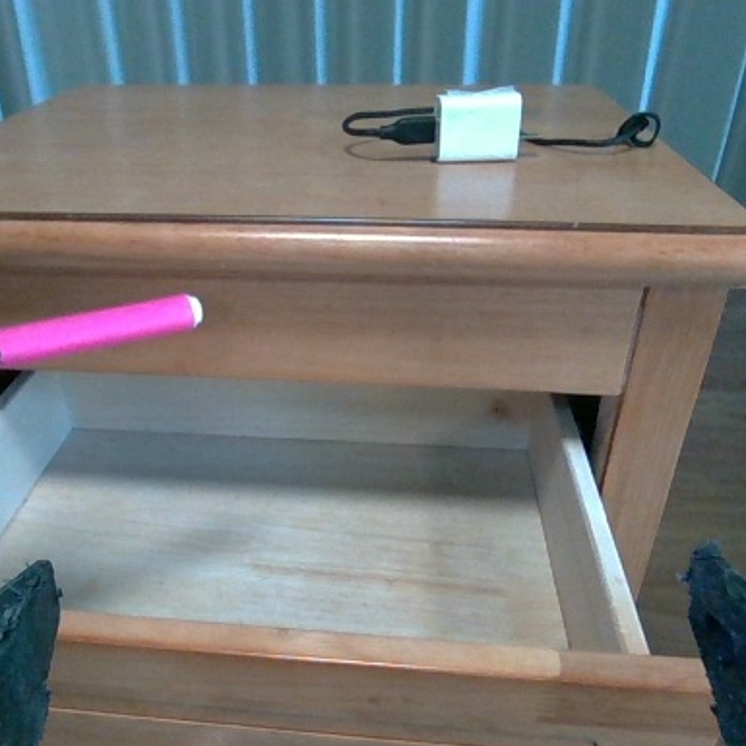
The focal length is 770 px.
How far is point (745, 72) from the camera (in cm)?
143.9
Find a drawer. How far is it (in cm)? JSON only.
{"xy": [345, 597], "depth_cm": 43.2}
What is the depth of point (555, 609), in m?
0.417
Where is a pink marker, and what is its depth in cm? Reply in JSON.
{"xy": [31, 341], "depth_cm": 27.8}
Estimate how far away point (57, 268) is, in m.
0.394
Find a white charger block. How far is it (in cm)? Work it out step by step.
Pixel: (479, 123)
Edge pixels: (438, 124), (520, 124)
Size in the image = 520 − 438 = 82 px
True size ≈ 4.8 cm
Depth = focal length × true size ÷ size in the image = 770 × 4.8 ÷ 82 = 45.1 cm
